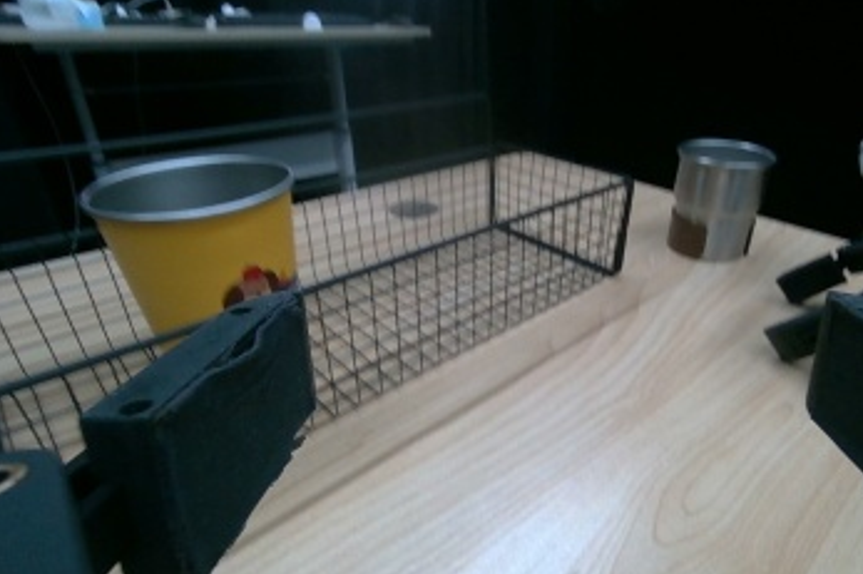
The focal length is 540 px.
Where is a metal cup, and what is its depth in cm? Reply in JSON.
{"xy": [724, 165], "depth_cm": 41.1}
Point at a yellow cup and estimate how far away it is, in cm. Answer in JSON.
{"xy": [230, 252], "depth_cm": 22.6}
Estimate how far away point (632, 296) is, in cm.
39.5
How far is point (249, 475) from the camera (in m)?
0.072
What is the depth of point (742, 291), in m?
0.408
